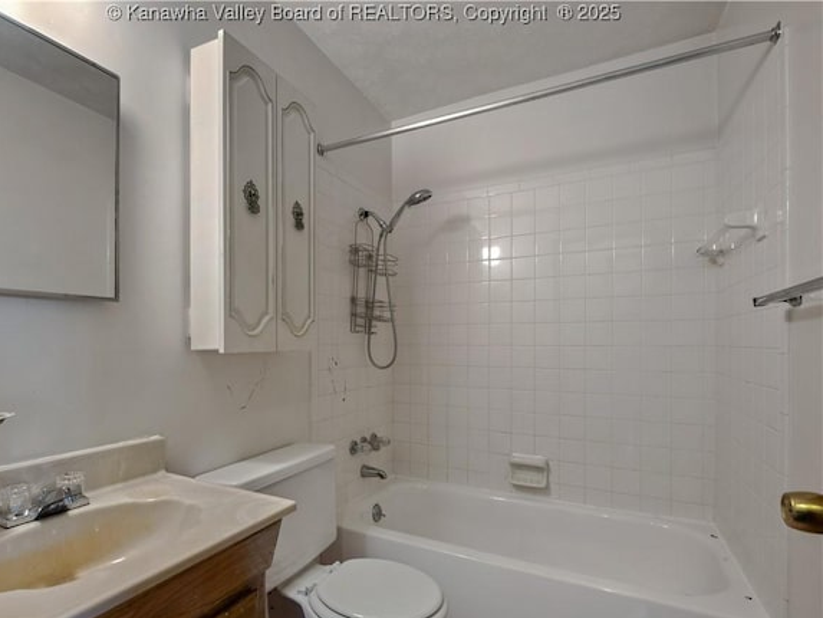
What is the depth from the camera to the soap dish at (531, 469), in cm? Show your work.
Edges: (509, 471), (549, 471)
Physical size across the view ≈ 20.3 cm
Apparent size = 549 − 509 = 40 px
Focal length ≈ 440 px
Depth = focal length × physical size ÷ apparent size = 440 × 20.3 ÷ 40 = 223.3 cm
